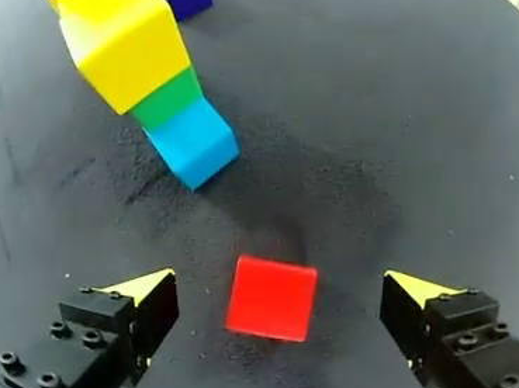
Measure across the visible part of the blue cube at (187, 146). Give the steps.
Actual span ≈ 3.0 cm
Endpoints: (166, 163), (222, 121)
Apparent span = sqrt((222 - 166)^2 + (163 - 121)^2) = 70 px
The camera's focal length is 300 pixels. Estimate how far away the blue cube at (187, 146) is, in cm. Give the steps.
Distance = focal length * actual span / apparent span = 300 * 3.0 / 70 = 12.9 cm
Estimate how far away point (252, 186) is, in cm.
14.7
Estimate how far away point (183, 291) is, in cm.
13.0
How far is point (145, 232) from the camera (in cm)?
13.8
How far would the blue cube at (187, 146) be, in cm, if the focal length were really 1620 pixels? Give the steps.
Distance = focal length * actual span / apparent span = 1620 * 3.0 / 70 = 69.4 cm
